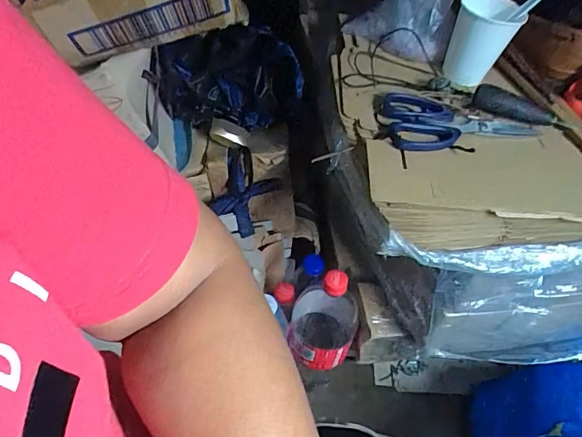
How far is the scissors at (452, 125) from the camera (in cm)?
48.7
